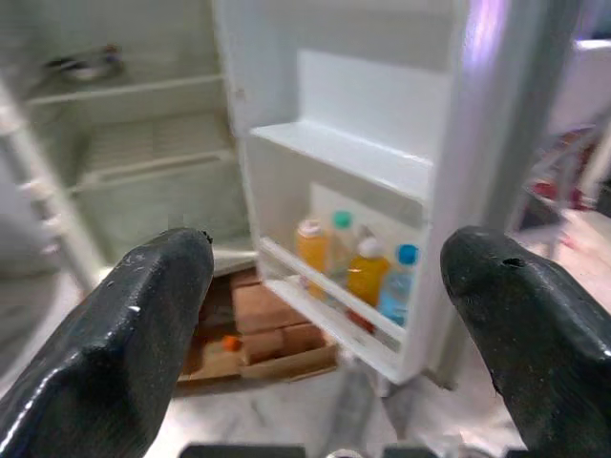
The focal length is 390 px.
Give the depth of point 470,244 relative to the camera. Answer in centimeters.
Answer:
9.3
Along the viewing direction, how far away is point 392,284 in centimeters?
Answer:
53.6
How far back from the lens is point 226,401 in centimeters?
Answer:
90.1
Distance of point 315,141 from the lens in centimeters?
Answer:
53.1
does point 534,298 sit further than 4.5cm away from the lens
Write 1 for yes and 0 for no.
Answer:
1
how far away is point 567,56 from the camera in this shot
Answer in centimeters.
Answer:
32.2
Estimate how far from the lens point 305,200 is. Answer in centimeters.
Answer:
67.5
